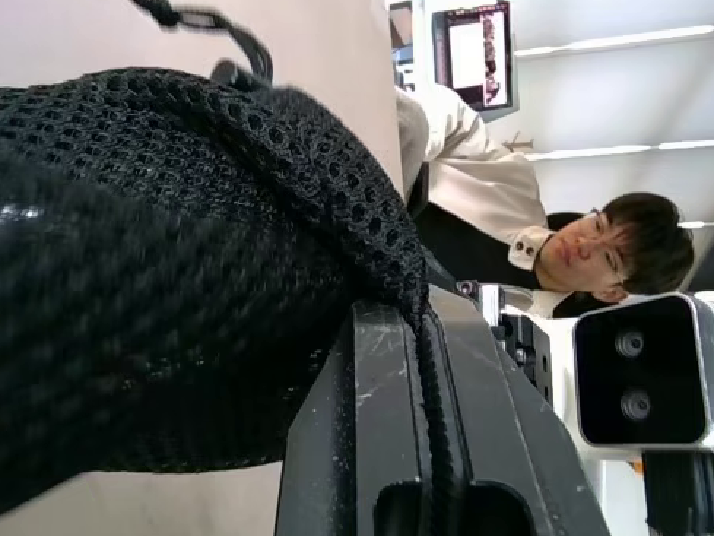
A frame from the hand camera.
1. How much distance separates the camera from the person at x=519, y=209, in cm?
107.2
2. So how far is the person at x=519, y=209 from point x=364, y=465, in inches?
41.8
